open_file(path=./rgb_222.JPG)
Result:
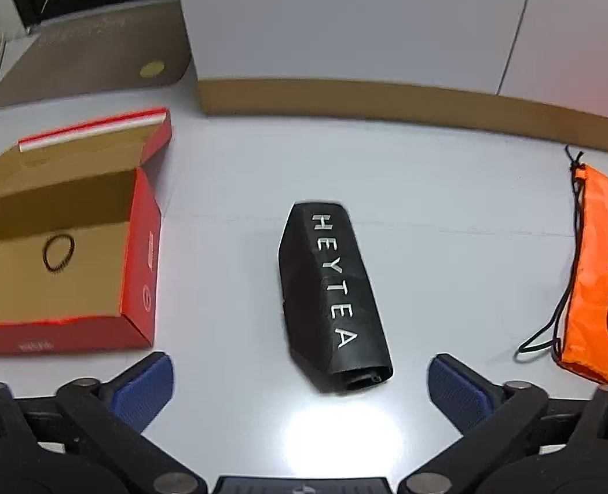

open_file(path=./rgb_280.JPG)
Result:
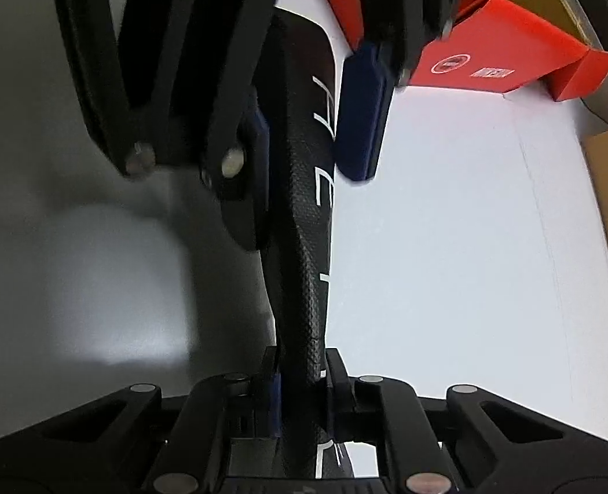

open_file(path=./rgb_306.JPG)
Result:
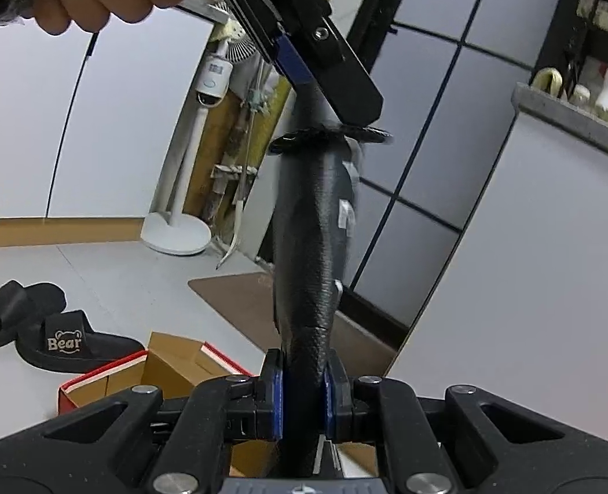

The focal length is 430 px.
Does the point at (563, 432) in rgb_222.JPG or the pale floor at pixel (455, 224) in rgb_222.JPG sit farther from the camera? pale floor at pixel (455, 224) in rgb_222.JPG
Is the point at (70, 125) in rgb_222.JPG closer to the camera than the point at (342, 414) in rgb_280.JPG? nope
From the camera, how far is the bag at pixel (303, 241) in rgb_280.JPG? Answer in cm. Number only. 11.2
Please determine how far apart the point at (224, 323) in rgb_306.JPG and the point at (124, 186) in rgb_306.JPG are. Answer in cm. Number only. 49.2
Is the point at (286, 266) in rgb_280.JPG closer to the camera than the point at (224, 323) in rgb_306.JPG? yep
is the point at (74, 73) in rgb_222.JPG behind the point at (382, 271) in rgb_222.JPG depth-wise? yep
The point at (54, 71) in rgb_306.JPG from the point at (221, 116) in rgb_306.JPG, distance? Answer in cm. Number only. 66.8
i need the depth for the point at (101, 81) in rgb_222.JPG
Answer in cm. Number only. 80.4
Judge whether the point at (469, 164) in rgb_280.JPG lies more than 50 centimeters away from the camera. nope
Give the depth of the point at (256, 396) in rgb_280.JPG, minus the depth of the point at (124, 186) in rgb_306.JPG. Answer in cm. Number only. -106.6
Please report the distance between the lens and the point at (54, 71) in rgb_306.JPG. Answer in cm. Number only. 82.0
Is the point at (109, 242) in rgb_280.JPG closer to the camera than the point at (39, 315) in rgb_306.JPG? yep
